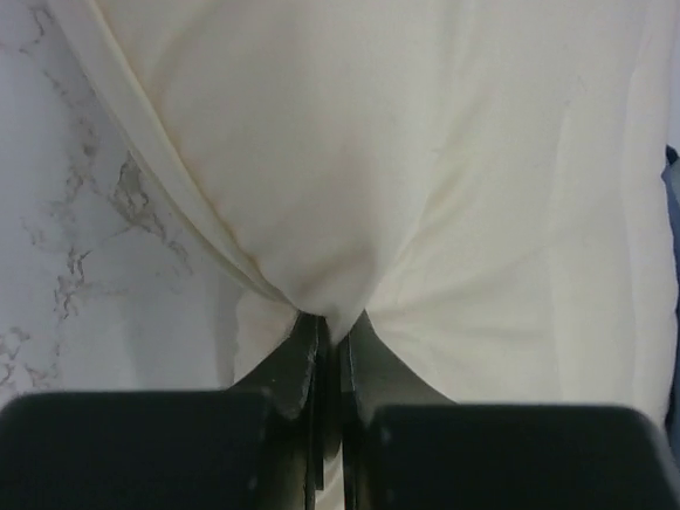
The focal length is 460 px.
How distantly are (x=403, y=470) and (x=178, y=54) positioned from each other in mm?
165

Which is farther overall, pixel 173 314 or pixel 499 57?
pixel 499 57

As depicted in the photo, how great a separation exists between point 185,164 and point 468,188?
0.166 metres

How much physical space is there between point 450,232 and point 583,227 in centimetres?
15.4

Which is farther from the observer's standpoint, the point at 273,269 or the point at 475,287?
the point at 475,287

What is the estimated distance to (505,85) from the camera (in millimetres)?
275

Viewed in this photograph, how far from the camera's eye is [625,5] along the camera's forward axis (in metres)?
0.339

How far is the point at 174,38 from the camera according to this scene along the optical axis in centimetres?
15.6

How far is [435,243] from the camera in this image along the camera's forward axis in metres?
0.251

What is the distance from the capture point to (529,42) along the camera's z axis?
283 mm

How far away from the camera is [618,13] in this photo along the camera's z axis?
33.5 cm

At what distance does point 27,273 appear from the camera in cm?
15.0

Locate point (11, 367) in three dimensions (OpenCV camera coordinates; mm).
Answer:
(-110, 38, 152)

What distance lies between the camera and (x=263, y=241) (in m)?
0.165

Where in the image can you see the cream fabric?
[344, 199]

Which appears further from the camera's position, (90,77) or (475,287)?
(475,287)

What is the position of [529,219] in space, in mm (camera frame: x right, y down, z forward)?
(128, -24, 309)
